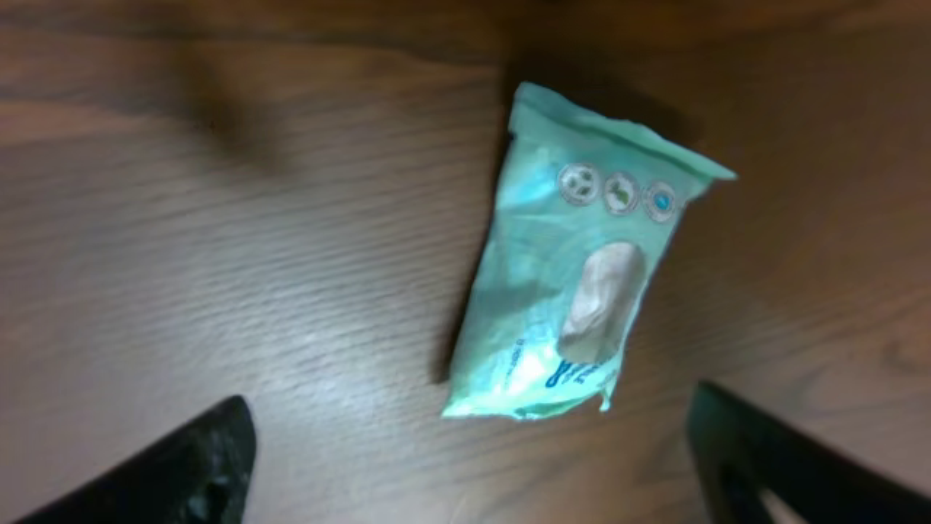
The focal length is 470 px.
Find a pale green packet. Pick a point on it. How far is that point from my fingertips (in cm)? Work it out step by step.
Where the fingertips would meet: pixel (460, 433), depth ≈ 9.5 cm
Pale green packet: pixel (600, 184), depth ≈ 14.8 cm
Forward = object depth - fingertip depth = 14.8 - 9.5 = 5.3 cm
Right of the fingertips ≈ 4.4 cm
Down from the fingertips ≈ -5.9 cm
Total distance = √(forward² + right² + down²) = √(5.3² + 4.4² + (-5.9)²) = 9.1 cm
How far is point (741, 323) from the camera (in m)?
0.234
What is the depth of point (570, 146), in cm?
14.8
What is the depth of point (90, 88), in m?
0.126
